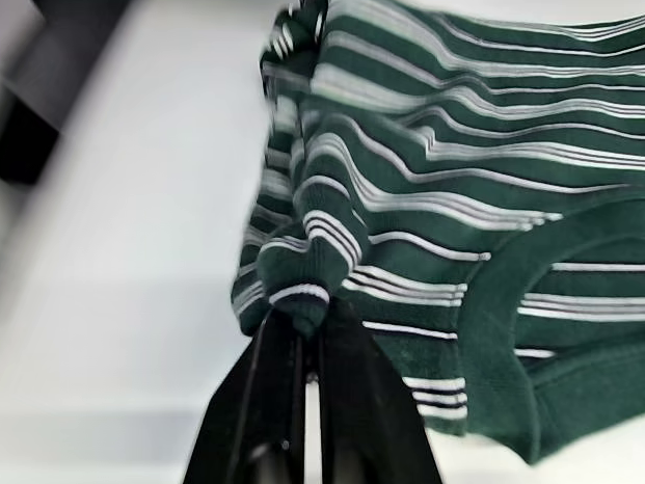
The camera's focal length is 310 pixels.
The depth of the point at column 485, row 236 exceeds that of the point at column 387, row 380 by 95 millimeters.
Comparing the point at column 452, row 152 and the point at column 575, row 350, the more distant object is the point at column 452, row 152.
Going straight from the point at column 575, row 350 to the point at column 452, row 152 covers 116 millimeters.
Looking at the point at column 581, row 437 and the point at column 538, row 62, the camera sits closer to the point at column 581, row 437.
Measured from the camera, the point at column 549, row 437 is 132 millimeters away.
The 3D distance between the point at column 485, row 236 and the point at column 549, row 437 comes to 94 millimeters.
